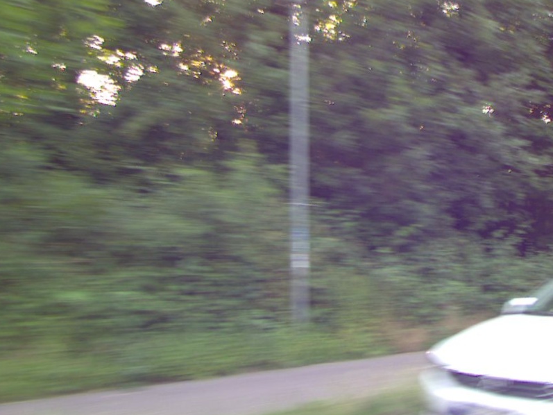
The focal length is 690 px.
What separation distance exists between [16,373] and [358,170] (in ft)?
22.8

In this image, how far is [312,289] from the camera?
449 inches

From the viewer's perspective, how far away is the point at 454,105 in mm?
14218

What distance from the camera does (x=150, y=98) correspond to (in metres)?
17.4

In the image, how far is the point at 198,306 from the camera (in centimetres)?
995

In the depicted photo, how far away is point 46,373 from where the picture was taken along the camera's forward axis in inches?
327

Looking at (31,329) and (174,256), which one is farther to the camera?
(174,256)

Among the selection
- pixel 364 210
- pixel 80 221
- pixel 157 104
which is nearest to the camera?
pixel 80 221

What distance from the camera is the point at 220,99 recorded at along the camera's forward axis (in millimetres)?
15046

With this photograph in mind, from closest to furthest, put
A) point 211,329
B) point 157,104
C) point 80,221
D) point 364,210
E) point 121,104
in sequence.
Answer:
point 211,329, point 80,221, point 364,210, point 157,104, point 121,104

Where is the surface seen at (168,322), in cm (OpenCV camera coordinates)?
(-148, 155, 984)

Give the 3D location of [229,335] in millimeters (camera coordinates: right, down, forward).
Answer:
(-651, 1743, 9782)

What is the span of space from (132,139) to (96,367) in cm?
935

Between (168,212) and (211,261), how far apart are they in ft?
3.06

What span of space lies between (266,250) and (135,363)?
312 centimetres

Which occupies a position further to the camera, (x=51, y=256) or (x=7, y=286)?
(x=51, y=256)

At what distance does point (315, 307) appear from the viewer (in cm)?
1095

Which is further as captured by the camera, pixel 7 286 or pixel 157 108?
pixel 157 108

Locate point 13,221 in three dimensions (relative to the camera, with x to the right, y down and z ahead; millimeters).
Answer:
(-4366, 251, 12262)

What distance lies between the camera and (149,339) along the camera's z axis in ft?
29.4

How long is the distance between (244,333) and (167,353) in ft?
4.29

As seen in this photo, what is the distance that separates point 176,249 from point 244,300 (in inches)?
51.5

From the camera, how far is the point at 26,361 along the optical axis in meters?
8.21
